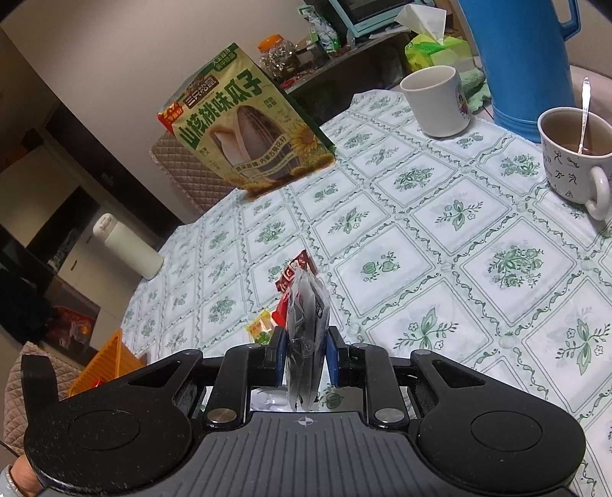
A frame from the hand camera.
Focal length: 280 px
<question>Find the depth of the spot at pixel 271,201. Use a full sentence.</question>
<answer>The camera is separated from the spot at pixel 271,201 by 48.0 cm.</answer>
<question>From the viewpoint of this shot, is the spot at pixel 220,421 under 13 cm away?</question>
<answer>Yes</answer>
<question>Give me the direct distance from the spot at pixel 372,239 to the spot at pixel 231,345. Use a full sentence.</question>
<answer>The Euclidean distance from the spot at pixel 372,239 to the spot at pixel 231,345 measures 20.2 cm.</answer>
